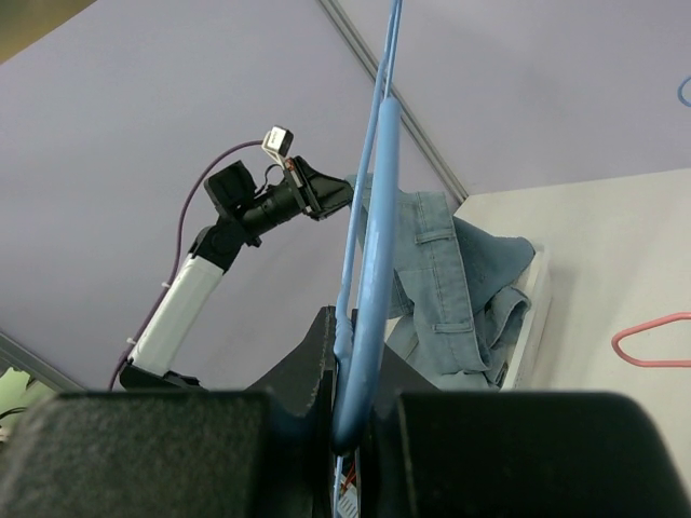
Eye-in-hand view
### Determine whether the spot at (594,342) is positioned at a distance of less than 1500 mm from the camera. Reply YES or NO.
YES

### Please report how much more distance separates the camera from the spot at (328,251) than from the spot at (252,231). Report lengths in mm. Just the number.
430

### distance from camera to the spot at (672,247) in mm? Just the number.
689

